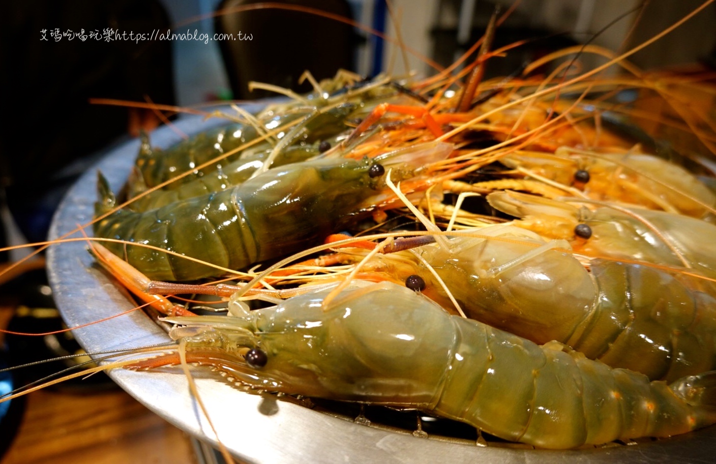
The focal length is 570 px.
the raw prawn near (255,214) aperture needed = 3 centimeters.
